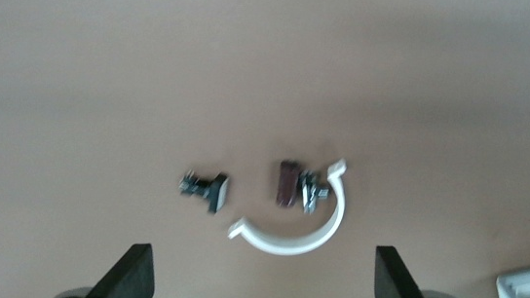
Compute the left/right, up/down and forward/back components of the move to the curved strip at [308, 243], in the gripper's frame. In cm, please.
You'd move 4.1 cm right, 15.3 cm down and 39.1 cm forward.
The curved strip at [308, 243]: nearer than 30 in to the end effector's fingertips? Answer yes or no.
Yes.
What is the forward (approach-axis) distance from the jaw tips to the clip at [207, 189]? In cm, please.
36.3 cm or so.
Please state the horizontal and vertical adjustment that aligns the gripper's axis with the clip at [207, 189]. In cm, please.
The in-plane displacement from the gripper axis to the clip at [207, 189] amounts to 10.4 cm left and 6.2 cm down.
